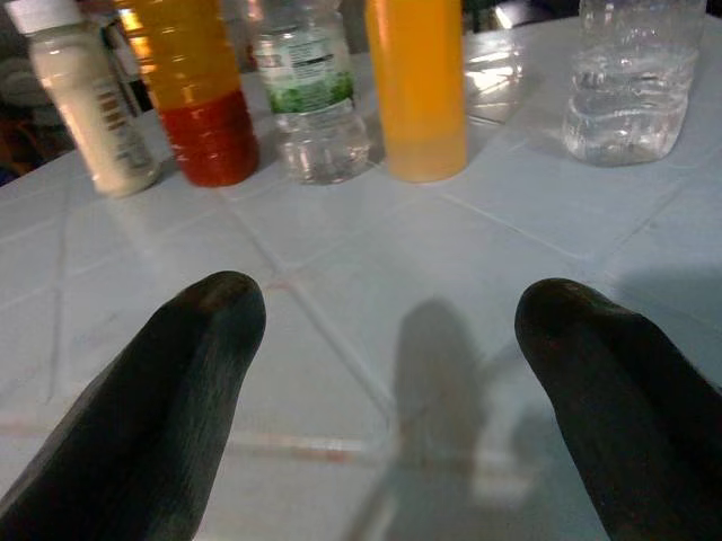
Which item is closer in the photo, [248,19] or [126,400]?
[126,400]

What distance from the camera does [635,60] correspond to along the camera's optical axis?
232mm

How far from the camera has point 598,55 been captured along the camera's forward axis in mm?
240

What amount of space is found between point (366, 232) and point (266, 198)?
104mm

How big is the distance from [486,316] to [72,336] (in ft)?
0.689

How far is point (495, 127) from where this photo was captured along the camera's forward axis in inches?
13.14

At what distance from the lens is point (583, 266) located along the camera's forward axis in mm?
194

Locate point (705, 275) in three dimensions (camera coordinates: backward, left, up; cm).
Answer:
(-17.6, -13.2, -0.2)

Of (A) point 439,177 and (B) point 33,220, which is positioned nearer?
(A) point 439,177

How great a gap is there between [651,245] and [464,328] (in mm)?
94

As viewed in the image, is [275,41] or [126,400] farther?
[275,41]

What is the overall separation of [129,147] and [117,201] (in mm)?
50

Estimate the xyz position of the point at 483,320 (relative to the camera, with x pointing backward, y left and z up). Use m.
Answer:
(-0.177, -0.046, -0.020)

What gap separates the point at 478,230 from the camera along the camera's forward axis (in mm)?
233

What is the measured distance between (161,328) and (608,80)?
0.259 metres

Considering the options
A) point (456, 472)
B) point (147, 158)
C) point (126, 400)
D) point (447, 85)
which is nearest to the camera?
point (126, 400)

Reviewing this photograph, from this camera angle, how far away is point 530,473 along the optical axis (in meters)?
0.125

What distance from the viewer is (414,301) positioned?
0.195 m

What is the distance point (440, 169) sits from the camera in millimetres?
283

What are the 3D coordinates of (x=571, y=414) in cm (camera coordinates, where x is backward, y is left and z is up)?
(-8.2, -3.7, -2.6)

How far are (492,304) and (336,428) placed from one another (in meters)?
0.079

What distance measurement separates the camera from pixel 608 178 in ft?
0.807

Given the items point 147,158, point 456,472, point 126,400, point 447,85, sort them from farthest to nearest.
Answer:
point 147,158
point 447,85
point 456,472
point 126,400
